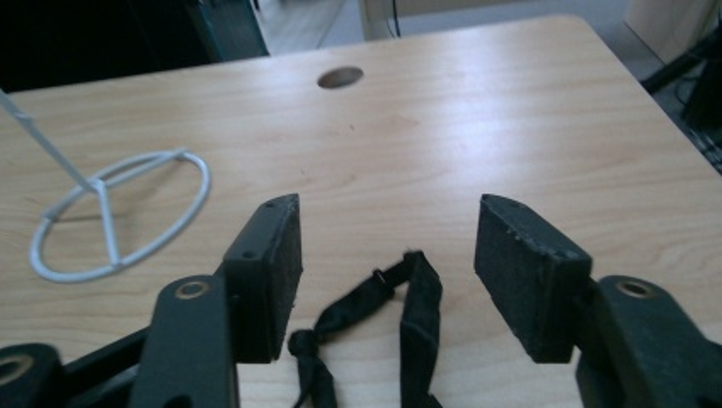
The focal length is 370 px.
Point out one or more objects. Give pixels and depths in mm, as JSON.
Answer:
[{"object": "wooden table", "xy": [477, 128], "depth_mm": 279}, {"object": "black fabric strap", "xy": [409, 301], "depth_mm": 142}]

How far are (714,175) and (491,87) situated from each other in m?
0.163

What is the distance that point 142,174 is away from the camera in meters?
0.320

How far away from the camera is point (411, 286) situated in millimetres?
148

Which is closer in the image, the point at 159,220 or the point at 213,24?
the point at 159,220

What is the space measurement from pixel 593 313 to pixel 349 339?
13.0 cm

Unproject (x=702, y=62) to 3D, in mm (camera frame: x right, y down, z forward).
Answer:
(948, -393, 1022)

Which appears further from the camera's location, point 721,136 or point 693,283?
point 721,136

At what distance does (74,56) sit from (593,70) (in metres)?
1.525

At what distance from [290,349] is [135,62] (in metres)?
1.412

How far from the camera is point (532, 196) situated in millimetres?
222

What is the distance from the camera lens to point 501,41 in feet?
1.225

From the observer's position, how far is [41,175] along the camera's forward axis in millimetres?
352

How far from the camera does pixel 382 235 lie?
0.222m

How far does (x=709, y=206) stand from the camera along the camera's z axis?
19.5 cm

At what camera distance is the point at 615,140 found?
243 mm

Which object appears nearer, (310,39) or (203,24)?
(203,24)

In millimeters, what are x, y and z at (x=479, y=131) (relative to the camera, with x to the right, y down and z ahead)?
(89, -54, 276)
